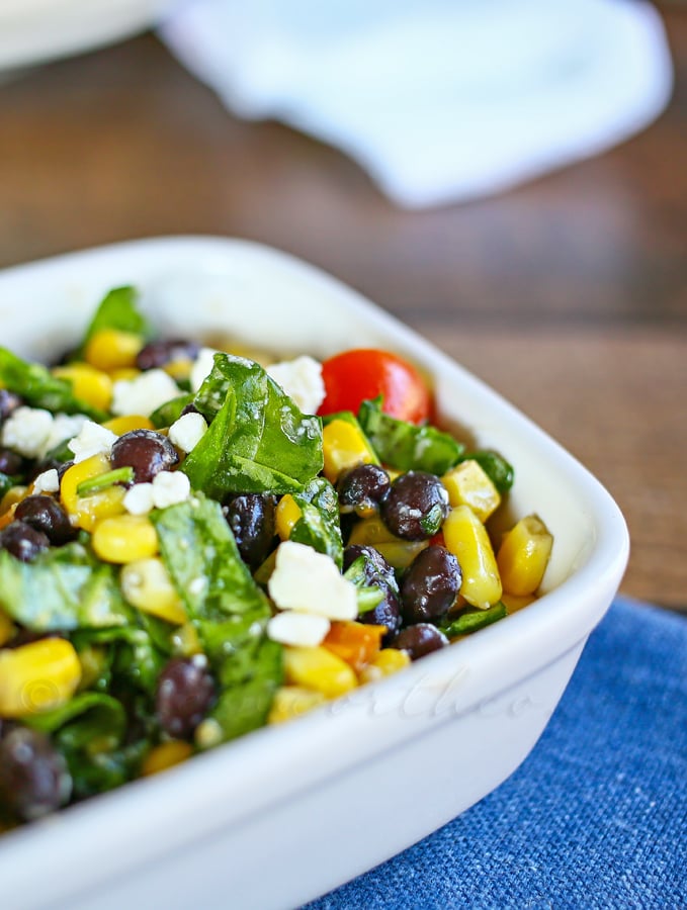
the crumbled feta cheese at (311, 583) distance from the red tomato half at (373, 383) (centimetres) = 6.2
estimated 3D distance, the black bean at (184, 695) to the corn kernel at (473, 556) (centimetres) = 5.0
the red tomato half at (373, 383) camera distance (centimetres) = 25.3
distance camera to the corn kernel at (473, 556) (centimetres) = 22.2
